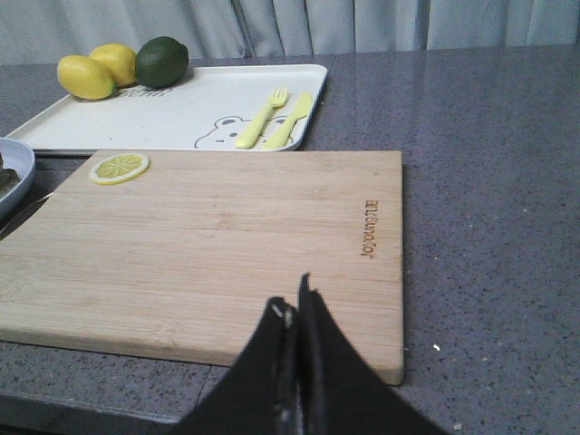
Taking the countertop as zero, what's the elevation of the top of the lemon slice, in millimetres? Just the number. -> 21
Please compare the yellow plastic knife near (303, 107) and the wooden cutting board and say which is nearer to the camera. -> wooden cutting board
